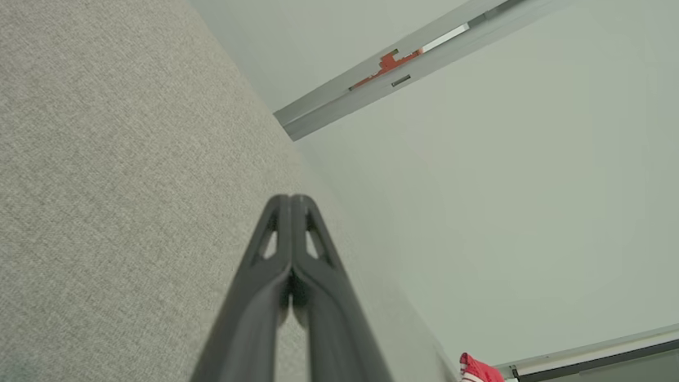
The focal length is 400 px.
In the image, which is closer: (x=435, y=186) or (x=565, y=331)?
(x=435, y=186)

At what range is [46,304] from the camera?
15.2 centimetres

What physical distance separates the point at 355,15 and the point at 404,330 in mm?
506

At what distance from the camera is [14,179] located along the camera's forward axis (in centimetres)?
15.6

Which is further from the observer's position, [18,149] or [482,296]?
[482,296]

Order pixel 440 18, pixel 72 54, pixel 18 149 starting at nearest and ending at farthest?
pixel 18 149
pixel 72 54
pixel 440 18

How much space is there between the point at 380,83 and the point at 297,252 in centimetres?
71.4

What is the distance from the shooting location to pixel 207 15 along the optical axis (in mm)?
680

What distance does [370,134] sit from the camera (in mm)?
818

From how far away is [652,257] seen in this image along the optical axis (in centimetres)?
98.7

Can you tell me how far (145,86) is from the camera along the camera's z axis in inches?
10.10

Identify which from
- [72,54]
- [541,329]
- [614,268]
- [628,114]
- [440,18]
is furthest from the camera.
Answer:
[541,329]

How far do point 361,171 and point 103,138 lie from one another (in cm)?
68.8

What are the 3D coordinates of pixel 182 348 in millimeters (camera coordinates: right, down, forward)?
(-84, 86, 206)

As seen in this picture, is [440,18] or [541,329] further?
[541,329]

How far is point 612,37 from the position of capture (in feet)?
2.293

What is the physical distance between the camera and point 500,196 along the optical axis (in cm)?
89.9

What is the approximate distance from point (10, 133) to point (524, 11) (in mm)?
732

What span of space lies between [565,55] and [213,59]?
62.2 centimetres

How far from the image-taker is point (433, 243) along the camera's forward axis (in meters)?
0.988

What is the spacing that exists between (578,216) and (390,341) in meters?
0.645

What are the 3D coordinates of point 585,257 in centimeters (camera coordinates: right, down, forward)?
(56.4, 15.3, 99.5)

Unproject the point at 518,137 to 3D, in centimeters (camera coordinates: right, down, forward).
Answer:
(34.1, -10.4, 81.5)
